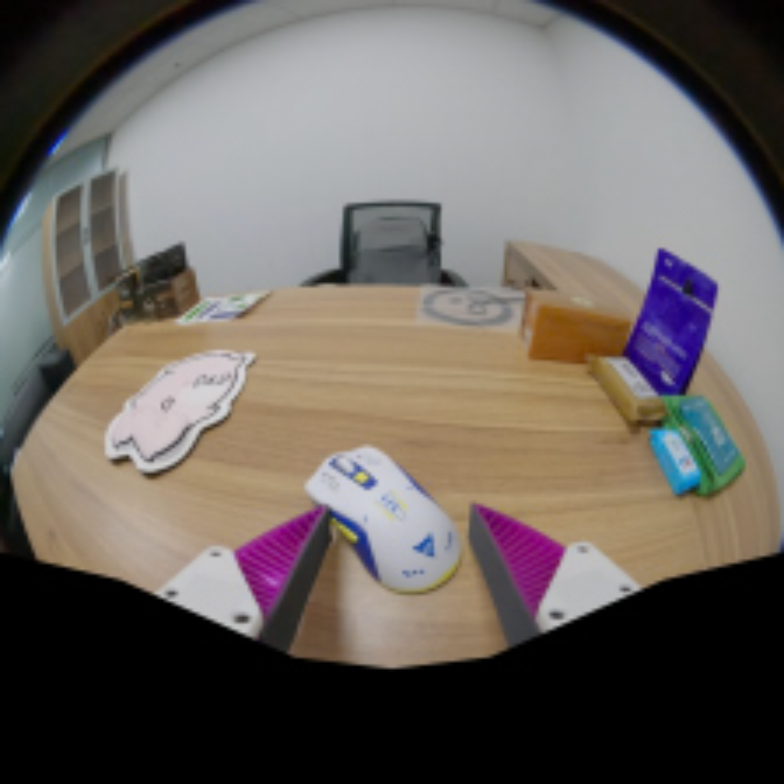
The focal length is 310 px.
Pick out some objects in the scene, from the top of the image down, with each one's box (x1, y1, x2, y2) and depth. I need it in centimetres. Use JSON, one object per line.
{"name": "black office chair", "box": [301, 203, 466, 287], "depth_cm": 107.4}
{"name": "wooden cabinet", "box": [500, 242, 553, 290], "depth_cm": 94.6}
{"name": "brown cardboard box", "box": [147, 266, 200, 318], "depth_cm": 54.4}
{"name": "brown small box", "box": [172, 266, 200, 315], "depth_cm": 56.3}
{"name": "brown small box", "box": [522, 287, 630, 364], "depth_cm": 33.5}
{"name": "gray printed mat", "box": [416, 287, 525, 332], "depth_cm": 50.2}
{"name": "colorful paper card", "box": [178, 290, 270, 326], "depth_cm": 56.9}
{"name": "pink cartoon mouse pad", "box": [105, 350, 256, 472], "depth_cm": 25.9}
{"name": "brown small box", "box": [588, 357, 665, 424], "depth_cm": 26.5}
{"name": "white computer mouse", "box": [304, 448, 462, 592], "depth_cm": 16.5}

